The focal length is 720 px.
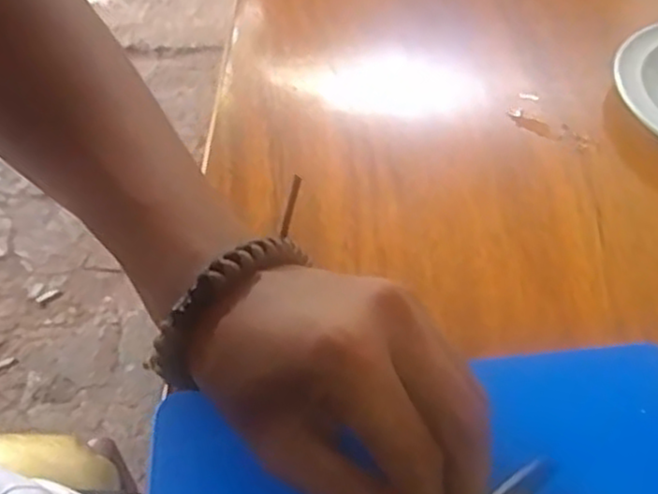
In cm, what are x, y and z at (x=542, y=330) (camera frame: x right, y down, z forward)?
(10.9, 4.2, 35.4)

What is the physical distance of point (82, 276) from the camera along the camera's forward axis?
1376 millimetres

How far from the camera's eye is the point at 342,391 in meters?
0.231

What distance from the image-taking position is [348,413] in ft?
0.766

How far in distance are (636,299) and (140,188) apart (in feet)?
0.811

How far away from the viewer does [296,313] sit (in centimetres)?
24.7

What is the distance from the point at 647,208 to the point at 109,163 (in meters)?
0.298

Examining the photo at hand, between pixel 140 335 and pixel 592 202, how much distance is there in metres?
0.989

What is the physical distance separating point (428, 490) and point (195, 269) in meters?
0.127

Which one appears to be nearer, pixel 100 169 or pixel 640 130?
pixel 100 169

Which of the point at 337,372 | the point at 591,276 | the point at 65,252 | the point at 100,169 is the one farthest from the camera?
the point at 65,252

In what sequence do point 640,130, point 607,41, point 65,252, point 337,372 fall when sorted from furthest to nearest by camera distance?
point 65,252, point 607,41, point 640,130, point 337,372

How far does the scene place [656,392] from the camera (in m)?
0.309

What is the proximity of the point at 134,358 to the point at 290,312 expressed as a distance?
3.435ft

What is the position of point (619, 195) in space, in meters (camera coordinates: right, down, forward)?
(0.179, -0.032, 0.427)

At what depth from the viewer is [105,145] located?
0.329 m

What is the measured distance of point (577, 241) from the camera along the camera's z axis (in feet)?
1.300

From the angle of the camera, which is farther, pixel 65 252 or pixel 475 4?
pixel 65 252

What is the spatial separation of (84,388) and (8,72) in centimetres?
91.7

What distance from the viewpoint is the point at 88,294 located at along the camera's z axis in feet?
4.422

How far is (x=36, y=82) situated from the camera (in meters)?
0.349

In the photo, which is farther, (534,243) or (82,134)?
(534,243)

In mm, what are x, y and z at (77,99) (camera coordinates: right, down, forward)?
(-107, -63, 343)
